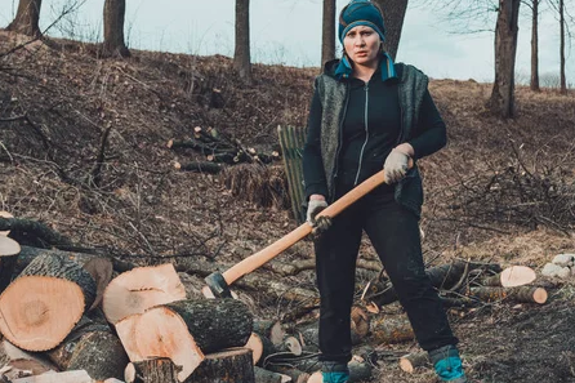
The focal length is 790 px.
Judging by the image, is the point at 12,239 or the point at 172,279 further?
the point at 12,239

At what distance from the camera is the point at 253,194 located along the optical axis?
11398mm

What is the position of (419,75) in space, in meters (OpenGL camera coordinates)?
(0.68, 0.60, -4.14)

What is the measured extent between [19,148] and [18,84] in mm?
2126

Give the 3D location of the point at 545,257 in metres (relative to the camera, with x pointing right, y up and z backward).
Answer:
(2.71, -0.69, -8.44)

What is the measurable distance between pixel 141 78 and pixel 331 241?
1070cm

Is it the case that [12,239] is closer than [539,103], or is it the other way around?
[12,239]

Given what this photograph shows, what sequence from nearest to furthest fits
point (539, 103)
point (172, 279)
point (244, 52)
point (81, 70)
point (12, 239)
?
1. point (172, 279)
2. point (12, 239)
3. point (81, 70)
4. point (244, 52)
5. point (539, 103)

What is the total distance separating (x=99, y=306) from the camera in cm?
573

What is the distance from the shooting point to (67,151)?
10.7m

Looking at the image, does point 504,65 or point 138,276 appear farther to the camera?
point 504,65

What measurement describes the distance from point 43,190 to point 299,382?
15.6ft

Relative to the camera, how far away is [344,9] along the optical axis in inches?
164

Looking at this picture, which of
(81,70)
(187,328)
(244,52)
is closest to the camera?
(187,328)

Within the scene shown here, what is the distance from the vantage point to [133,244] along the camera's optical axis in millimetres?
8254

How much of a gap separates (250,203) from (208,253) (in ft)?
10.4

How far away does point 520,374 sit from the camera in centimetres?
468

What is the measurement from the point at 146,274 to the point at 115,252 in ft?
7.16

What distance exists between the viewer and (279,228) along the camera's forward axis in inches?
425

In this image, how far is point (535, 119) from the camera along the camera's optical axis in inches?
790

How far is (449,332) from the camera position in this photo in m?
3.98

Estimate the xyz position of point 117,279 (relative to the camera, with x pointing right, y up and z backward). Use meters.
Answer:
(-1.20, -0.62, -5.56)

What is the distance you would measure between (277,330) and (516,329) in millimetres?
1788
